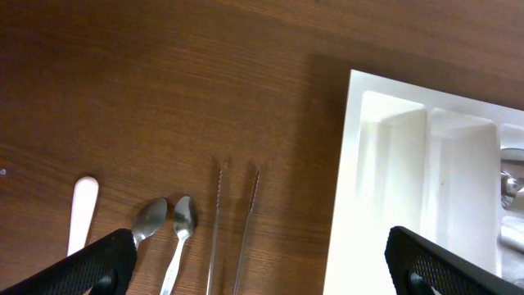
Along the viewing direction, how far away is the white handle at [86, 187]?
Roughly 27.1 cm.
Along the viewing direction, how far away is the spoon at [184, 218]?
Roughly 27.5 cm.
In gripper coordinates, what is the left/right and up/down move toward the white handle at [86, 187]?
Left: 18.1 cm and down: 8.3 cm.
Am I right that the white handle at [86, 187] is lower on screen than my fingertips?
No.
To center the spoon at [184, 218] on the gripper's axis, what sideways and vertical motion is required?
Left: 8.1 cm and down: 11.4 cm.
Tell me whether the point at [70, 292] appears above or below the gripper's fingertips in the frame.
Below.
